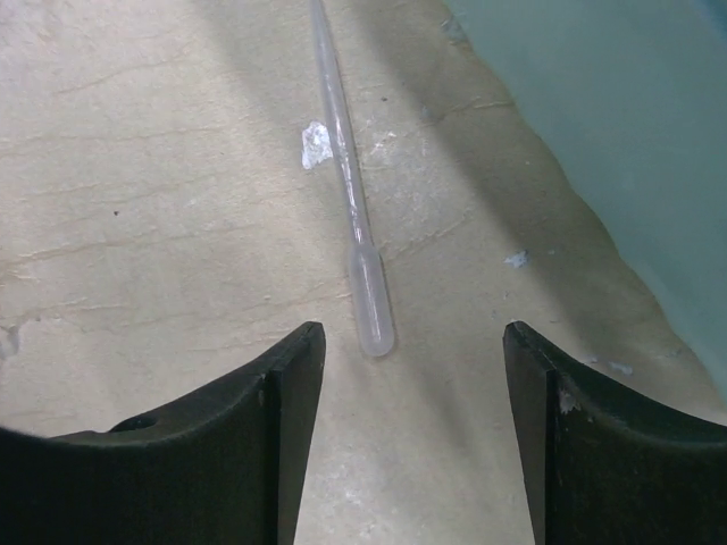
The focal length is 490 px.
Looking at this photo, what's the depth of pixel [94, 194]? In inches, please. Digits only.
8.0
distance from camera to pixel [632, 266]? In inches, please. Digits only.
6.6
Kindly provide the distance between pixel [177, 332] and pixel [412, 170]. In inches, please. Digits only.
4.2
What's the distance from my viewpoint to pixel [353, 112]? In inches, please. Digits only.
7.3
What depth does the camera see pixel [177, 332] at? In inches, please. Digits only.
7.6
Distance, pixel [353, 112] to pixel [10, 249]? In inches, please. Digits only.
5.7
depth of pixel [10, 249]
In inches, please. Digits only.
8.2
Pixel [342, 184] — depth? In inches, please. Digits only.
7.3
